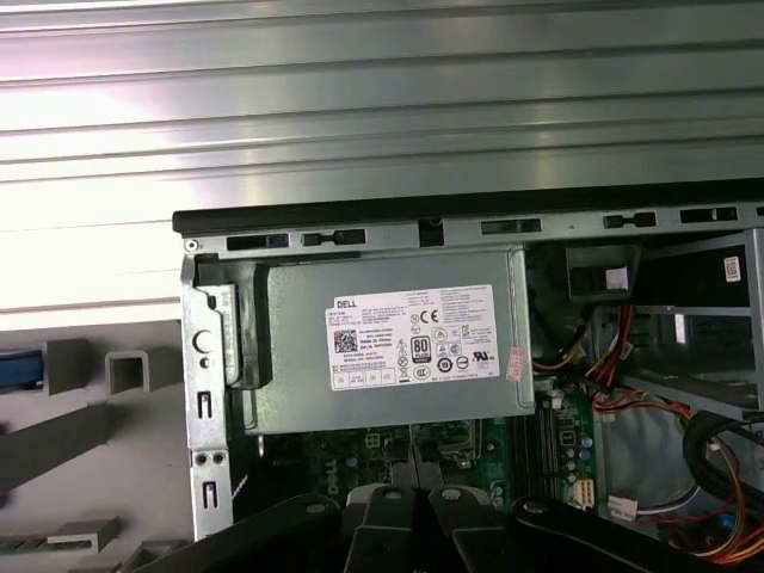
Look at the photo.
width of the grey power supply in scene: 0.07 meters.
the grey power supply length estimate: 0.12 meters.
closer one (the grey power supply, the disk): The grey power supply.
